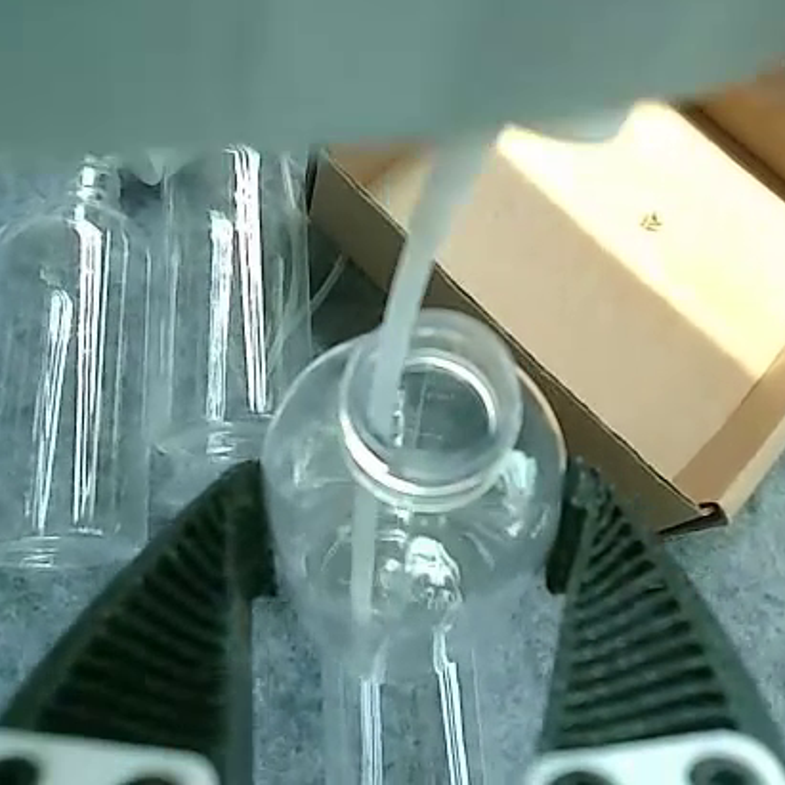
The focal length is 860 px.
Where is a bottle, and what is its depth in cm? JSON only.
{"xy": [58, 470], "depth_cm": 23.3}
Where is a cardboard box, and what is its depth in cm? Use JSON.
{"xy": [684, 274], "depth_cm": 30.0}
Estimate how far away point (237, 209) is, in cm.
27.5
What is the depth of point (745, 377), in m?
0.29
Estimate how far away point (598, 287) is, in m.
0.29
